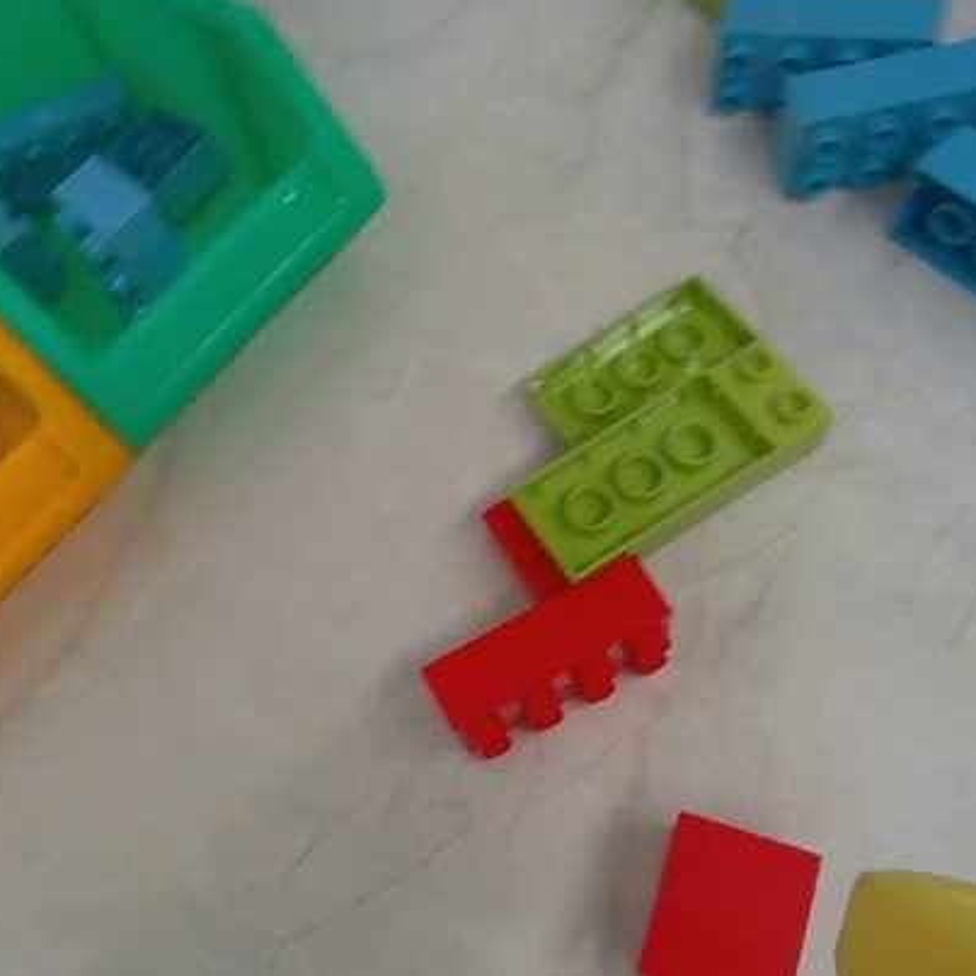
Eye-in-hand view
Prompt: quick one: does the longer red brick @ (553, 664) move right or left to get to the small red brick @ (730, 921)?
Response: right

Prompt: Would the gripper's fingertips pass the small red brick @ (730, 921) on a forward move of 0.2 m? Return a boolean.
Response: true

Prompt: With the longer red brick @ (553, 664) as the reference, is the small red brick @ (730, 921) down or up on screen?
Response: down

